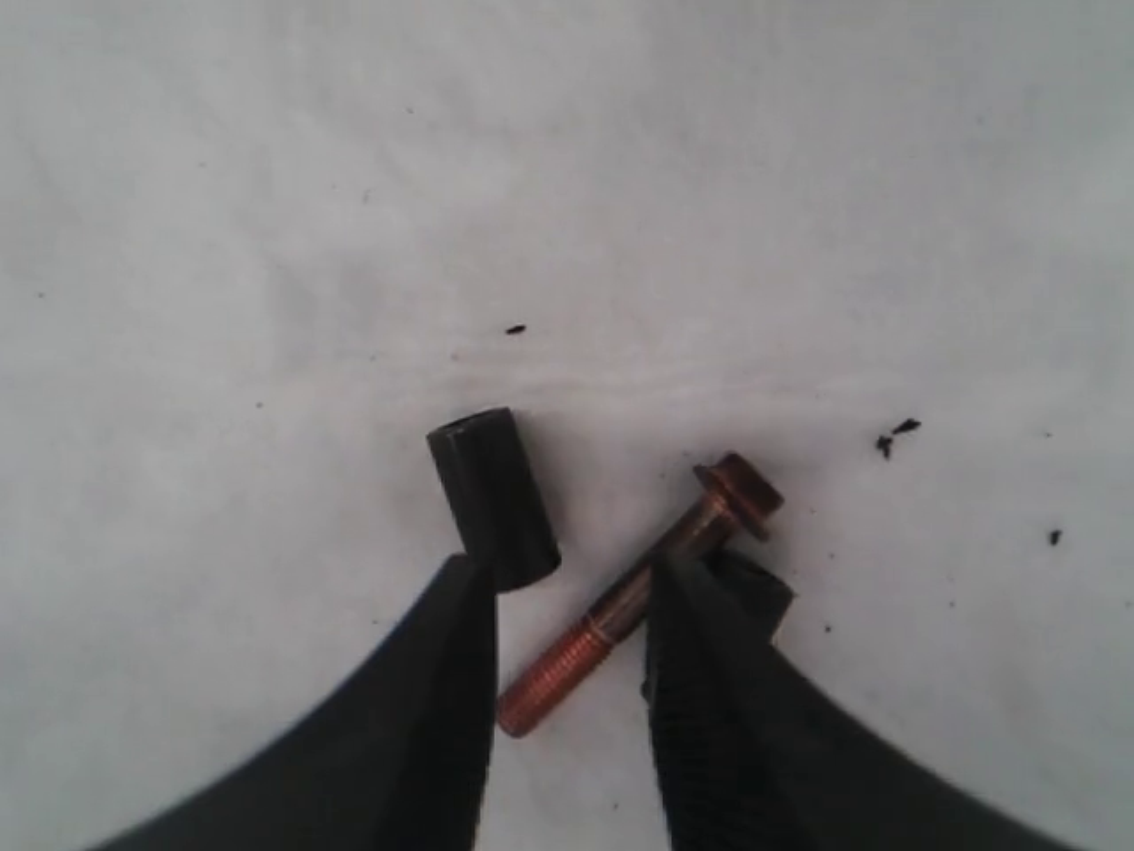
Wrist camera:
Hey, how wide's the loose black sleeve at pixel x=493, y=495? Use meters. Around 0.017 m
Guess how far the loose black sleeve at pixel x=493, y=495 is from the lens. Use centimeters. Around 16.0 cm
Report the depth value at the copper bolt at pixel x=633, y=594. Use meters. Around 0.171 m
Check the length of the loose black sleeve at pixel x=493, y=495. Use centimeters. Around 3.3 cm
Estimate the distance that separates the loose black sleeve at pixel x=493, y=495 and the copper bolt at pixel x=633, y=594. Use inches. Around 1.4 in
